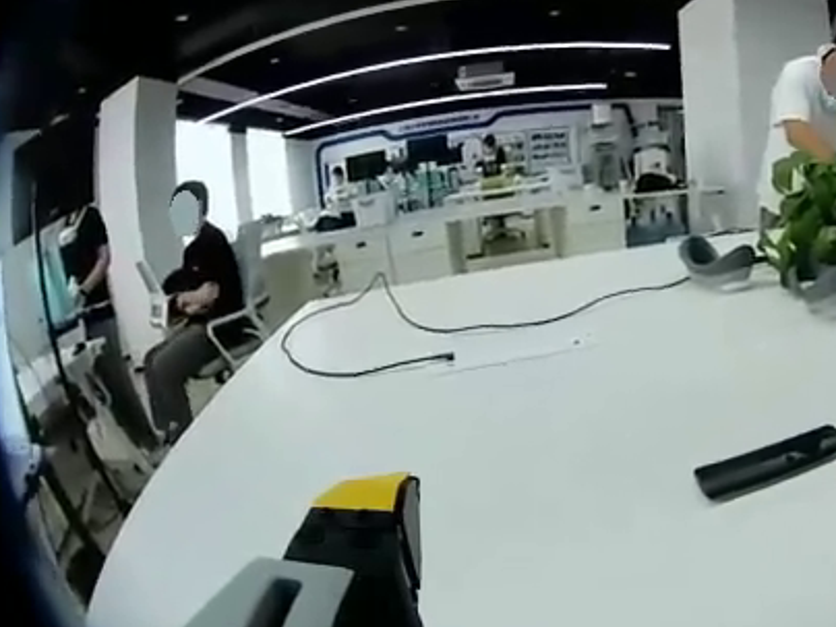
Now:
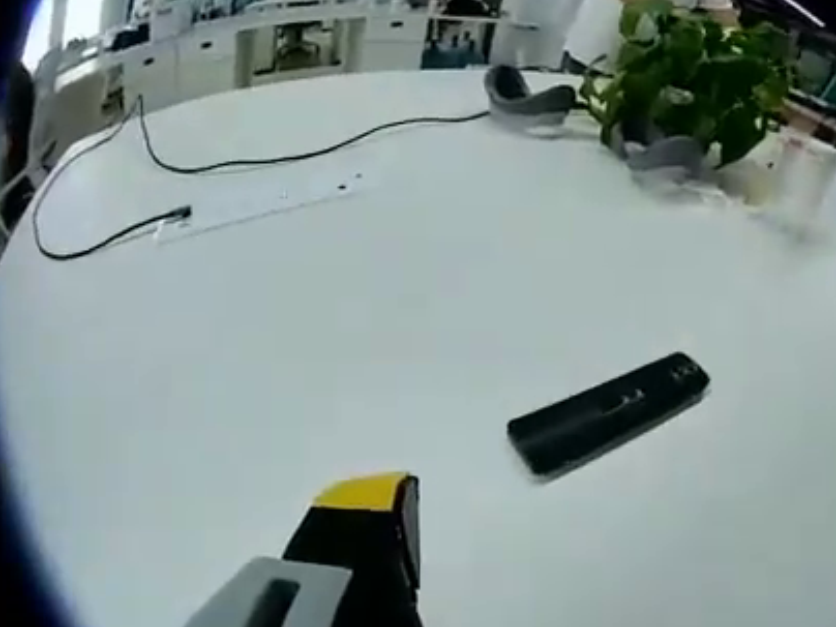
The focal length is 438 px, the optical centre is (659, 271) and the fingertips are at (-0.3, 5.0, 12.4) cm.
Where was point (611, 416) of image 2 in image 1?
[772, 465]
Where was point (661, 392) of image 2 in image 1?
[811, 450]
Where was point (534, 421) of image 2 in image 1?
[714, 468]
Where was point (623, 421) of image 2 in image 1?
[779, 467]
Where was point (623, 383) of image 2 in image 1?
[784, 445]
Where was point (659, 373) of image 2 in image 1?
[811, 439]
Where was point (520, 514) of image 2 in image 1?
[694, 529]
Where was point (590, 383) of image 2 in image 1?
[759, 446]
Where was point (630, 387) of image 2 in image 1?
[788, 448]
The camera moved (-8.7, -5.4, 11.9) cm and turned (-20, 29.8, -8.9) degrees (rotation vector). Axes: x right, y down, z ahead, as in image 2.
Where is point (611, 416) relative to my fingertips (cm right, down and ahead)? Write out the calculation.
Same point in image 1: (772, 465)
Lens distortion: too large to triangulate
Estimated depth ≈ 26.1 cm
Right of the camera ≈ -3.0 cm
Down from the camera ≈ 9.0 cm
Offset = (right, down, depth) - fingertips = (-3.0, 9.0, 26.1) - (-0.3, 5.0, 12.4) = (-2.7, 4.0, 13.7) cm
Between the fingers? no
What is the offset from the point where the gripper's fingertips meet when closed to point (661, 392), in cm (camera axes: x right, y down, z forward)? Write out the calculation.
Same point in image 1: (811, 450)
Lens distortion: too large to triangulate
Estimated depth ≈ 29.1 cm
Right of the camera ≈ 0.1 cm
Down from the camera ≈ 8.2 cm
Offset = (right, down, depth) - fingertips = (0.1, 8.2, 29.1) - (-0.3, 5.0, 12.4) = (0.4, 3.2, 16.7) cm
Between the fingers? no
